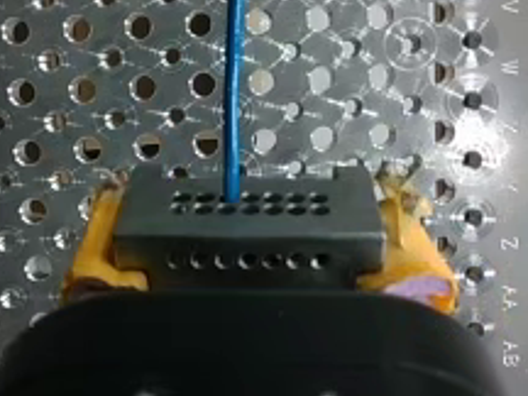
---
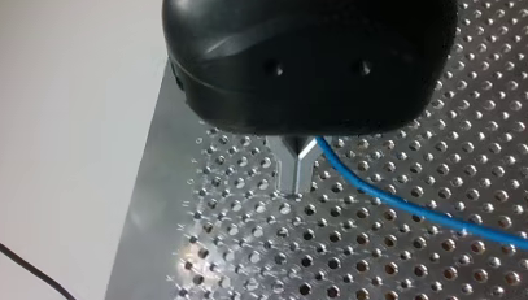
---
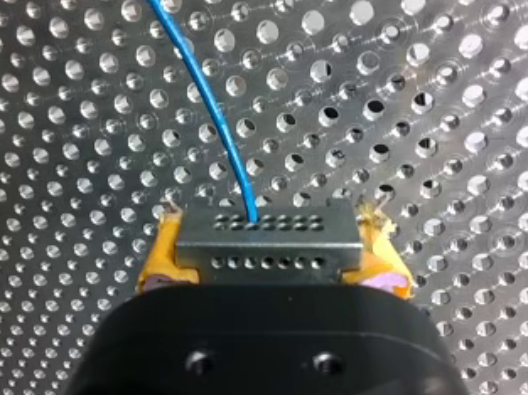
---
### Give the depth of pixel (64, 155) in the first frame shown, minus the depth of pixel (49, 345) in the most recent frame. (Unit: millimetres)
-105 millimeters

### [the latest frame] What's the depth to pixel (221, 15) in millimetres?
Around 220 millimeters

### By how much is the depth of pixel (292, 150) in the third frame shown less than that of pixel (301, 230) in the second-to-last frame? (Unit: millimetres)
63 millimeters

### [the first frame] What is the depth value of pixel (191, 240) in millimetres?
Around 114 millimeters

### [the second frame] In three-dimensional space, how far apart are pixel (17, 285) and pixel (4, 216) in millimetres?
Around 66 millimeters

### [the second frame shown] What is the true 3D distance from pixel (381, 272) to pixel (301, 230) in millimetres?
Around 65 millimeters

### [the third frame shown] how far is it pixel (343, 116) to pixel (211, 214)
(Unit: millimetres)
Around 118 millimeters

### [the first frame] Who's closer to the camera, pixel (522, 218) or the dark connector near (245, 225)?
The dark connector near (245, 225)

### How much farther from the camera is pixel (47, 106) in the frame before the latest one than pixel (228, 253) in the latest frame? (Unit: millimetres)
281 millimeters

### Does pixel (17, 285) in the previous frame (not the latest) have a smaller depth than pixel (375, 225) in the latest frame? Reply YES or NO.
NO

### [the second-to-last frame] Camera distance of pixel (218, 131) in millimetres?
Around 353 millimeters

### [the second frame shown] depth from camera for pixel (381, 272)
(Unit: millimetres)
Around 282 millimeters

